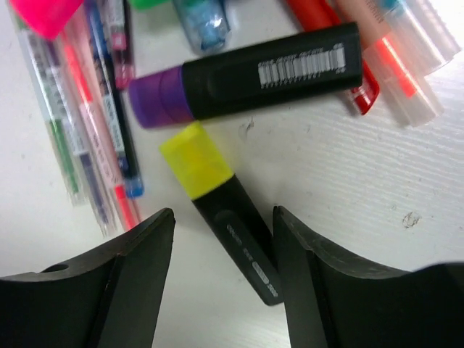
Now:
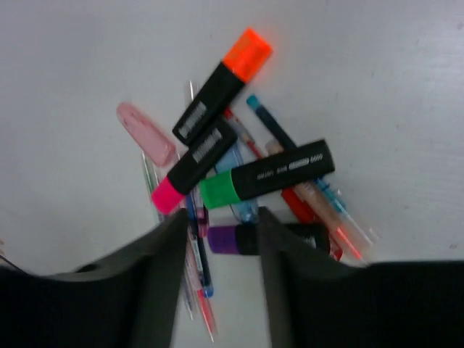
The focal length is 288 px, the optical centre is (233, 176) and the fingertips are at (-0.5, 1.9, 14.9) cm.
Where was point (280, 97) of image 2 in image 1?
out of view
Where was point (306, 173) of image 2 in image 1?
out of view
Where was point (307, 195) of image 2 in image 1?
out of view
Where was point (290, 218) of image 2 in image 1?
[292, 30]
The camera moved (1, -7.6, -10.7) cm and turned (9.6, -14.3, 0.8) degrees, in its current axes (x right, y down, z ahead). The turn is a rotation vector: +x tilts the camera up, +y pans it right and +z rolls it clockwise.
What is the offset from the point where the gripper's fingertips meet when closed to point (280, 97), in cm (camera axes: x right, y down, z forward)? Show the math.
Same point in image 1: out of view, so can't triangulate
Estimated depth ~ 22.2 cm
Right of the camera = (x - centre x) * depth / focal length = (280 - 233) * 22.2 / 288 = 3.6 cm
Down from the camera = (y - centre y) * depth / focal length = (97 - 176) * 22.2 / 288 = -6.1 cm
Offset = (right, down, depth) - fingertips = (3.6, -6.1, 22.2) - (-0.5, 1.9, 14.9) = (4.1, -8.0, 7.3) cm
Between the fingers? no
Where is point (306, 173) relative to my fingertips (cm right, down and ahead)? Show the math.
Same point in image 1: out of view, so can't triangulate
Estimated depth ~ 19.6 cm
Right of the camera = (x - centre x) * depth / focal length = (306 - 233) * 19.6 / 288 = 5.0 cm
Down from the camera = (y - centre y) * depth / focal length = (173 - 176) * 19.6 / 288 = -0.2 cm
Offset = (right, down, depth) - fingertips = (5.0, -0.2, 19.6) - (-0.5, 1.9, 14.9) = (5.5, -2.1, 4.7) cm
Between the fingers? no
